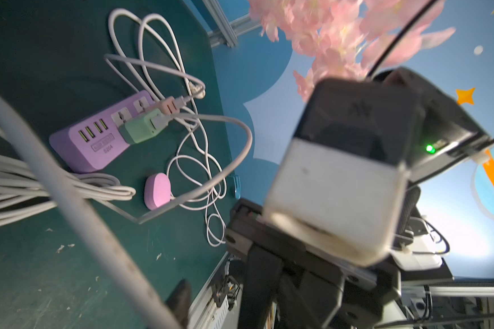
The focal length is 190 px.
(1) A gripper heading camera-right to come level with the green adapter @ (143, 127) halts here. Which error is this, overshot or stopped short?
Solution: overshot
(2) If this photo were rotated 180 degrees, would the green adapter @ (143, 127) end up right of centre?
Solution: yes
